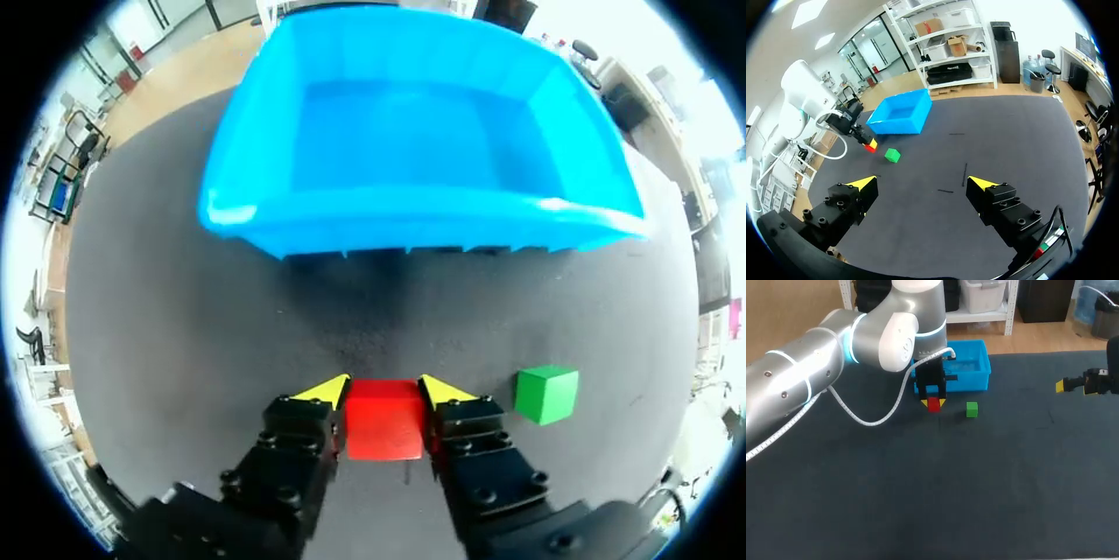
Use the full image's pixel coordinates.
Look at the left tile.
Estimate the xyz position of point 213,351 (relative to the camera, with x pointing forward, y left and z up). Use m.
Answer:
(0.122, 0.106, -0.041)

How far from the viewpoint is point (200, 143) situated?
0.14 metres

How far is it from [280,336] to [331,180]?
0.315 feet

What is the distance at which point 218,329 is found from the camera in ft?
0.41

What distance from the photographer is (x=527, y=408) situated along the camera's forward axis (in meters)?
0.12

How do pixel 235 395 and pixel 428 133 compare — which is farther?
pixel 428 133

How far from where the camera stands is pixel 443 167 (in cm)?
14.1

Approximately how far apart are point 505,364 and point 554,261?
80mm

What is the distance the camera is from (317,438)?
0.07 meters

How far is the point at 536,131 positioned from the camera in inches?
6.02

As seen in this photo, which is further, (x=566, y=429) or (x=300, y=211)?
(x=566, y=429)

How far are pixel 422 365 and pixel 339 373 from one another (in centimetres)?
4.6

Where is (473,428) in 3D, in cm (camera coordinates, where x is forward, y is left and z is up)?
(6.7, -3.0, -4.7)

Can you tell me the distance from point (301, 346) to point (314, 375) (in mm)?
18

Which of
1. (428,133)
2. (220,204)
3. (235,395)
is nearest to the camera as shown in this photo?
(220,204)

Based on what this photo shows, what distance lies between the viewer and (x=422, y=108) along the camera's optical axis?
14.5 centimetres

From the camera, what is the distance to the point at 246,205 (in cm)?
6.1

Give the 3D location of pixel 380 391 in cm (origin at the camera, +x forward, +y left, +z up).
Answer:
(10.3, 0.2, -4.7)

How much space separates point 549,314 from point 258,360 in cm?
18.6

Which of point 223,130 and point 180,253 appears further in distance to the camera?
point 180,253

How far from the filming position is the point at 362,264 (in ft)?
0.44

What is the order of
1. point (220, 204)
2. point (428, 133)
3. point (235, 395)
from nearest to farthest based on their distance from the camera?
point (220, 204) → point (235, 395) → point (428, 133)

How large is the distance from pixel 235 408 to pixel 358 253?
124 millimetres
